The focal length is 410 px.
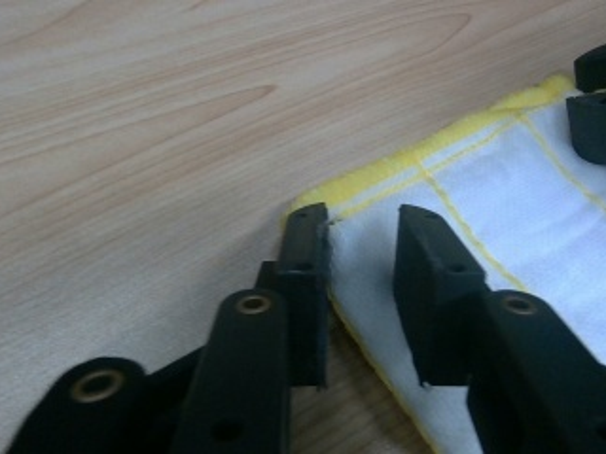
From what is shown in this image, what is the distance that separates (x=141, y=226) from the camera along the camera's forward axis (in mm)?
112

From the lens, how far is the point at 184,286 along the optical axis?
4.17 inches

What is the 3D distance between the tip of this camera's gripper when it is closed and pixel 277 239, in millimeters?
23

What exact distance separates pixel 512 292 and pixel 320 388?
0.05 meters

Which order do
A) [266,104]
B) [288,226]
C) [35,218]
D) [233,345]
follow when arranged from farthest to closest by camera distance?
[266,104] > [35,218] > [288,226] > [233,345]

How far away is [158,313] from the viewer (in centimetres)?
10.2

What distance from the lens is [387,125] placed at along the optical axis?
139mm

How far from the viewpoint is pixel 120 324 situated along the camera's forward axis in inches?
3.94

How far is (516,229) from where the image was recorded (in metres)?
0.10

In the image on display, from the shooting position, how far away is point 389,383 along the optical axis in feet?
0.30

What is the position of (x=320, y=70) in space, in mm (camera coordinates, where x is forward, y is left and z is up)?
(147, -7, 56)

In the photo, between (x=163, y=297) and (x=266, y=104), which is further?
(x=266, y=104)

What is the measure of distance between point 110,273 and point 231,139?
5.2cm

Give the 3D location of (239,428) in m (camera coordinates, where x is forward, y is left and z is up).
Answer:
(0.048, 0.007, -0.024)

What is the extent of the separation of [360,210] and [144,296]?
57mm

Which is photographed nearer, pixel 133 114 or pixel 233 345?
pixel 233 345

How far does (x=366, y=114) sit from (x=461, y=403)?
0.10 metres

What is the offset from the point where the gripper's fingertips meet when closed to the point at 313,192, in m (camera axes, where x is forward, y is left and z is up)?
(0.006, 0.012, 0.018)

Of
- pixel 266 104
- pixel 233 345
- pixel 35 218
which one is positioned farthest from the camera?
pixel 266 104

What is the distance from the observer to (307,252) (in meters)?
0.08

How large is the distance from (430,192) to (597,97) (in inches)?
2.74

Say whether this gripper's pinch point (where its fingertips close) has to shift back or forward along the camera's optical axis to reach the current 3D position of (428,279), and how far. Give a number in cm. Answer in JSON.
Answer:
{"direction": "back", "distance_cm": 4.0}

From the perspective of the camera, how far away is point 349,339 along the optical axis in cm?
9.2

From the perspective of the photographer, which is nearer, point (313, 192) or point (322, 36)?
point (313, 192)

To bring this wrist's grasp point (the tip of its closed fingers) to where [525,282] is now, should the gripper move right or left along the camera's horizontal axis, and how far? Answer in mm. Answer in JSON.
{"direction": "right", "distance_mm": 37}

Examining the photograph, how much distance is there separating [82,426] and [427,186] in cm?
8.7

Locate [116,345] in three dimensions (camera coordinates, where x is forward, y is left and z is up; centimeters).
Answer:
(9.8, 4.3, -2.8)
